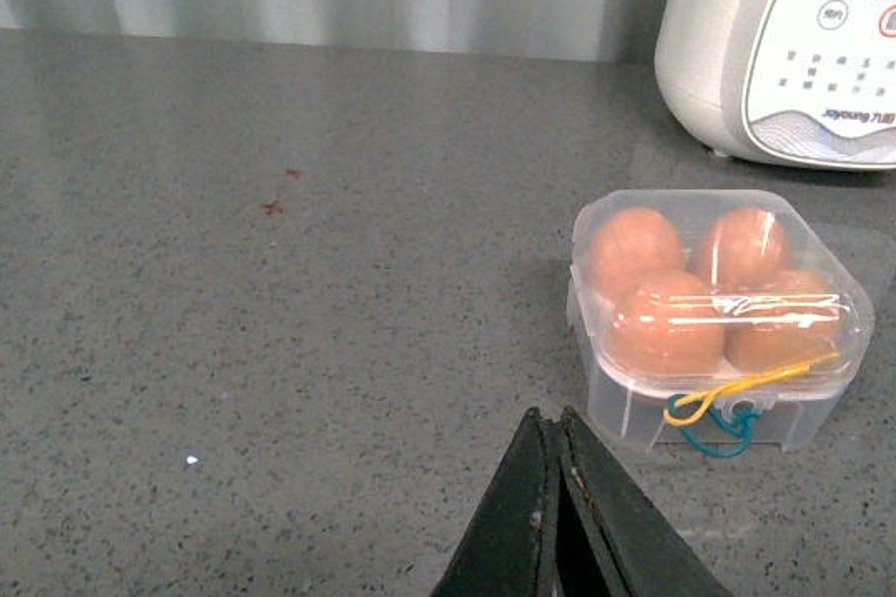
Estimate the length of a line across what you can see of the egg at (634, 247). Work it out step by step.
Actual span ≈ 3.9 cm
Endpoints: (585, 270), (674, 229)
Span in pixels = √((674 − 585)² + (270 − 229)²) = 98 px
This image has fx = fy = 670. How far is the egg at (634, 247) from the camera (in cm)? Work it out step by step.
Depth = focal length × actual span ÷ span in pixels = 670 × 3.9 ÷ 98 = 26.7 cm
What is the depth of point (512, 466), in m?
0.083
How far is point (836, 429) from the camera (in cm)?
26.2
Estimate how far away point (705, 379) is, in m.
0.227
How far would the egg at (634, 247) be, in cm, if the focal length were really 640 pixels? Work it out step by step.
Depth = focal length × actual span ÷ span in pixels = 640 × 3.9 ÷ 98 = 25.5 cm
